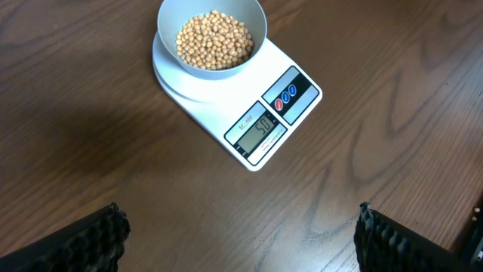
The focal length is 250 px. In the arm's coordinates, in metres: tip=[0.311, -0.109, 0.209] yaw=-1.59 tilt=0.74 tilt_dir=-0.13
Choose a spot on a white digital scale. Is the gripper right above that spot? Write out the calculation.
White digital scale: pixel (250, 106)
Going straight down, the gripper lands at: (223, 211)
Gap right in the image ≈ 0.031 m
Gap up in the image ≈ 0.130 m
Image right, in the arm's axes = (cos(yaw), sin(yaw)) = (cos(-1.59), sin(-1.59)) = (-0.019, -1.000)
Image up, in the arm's axes = (-sin(yaw), cos(yaw)) = (1.000, -0.019)
Move = gap right × image right + gap up × image up = 0.031 × (-0.019, -1.000) + 0.130 × (1.000, -0.019) = (0.129, -0.033) m
Goal = tip + move = (0.311, -0.109) + (0.129, -0.033) = (0.440, -0.142) m
Length of the move = √(0.129² + (-0.033)²) = 0.133 m
Lined up (within 0.02 m)? 0.133 ≥ 0.02, so no
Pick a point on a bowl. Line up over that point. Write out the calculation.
Bowl: pixel (173, 21)
Going straight down, the gripper lands at: (223, 211)
Gap right in the image ≈ -0.068 m
Gap up in the image ≈ 0.215 m
Image right, in the arm's axes = (cos(yaw), sin(yaw)) = (cos(-1.59), sin(-1.59)) = (-0.019, -1.000)
Image up, in the arm's axes = (-sin(yaw), cos(yaw)) = (1.000, -0.019)
Move = gap right × image right + gap up × image up = -0.068 × (-0.019, -1.000) + 0.215 × (1.000, -0.019) = (0.216, 0.064) m
Goal = tip + move = (0.311, -0.109) + (0.216, 0.064) = (0.527, -0.045) m
Length of the move = √(0.216² + 0.064²) = 0.225 m
Lined up before the move (within 0.02 m)? 0.225 ≥ 0.02, so no
